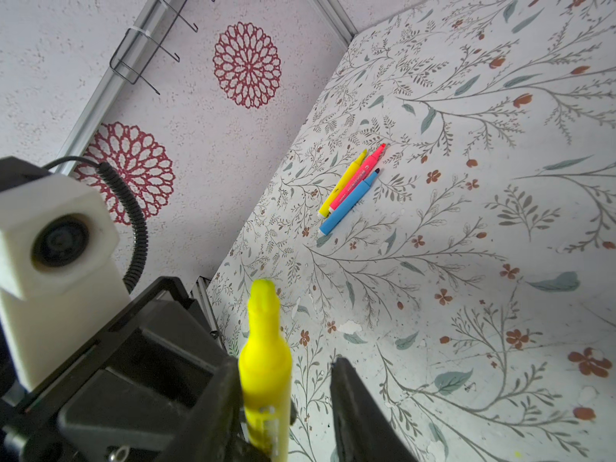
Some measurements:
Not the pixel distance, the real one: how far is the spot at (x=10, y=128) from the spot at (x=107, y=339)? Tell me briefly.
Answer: About 58 centimeters, straight-line.
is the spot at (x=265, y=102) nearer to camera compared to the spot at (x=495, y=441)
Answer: no
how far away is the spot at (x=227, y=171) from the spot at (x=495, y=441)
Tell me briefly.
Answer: About 63 centimeters, straight-line.
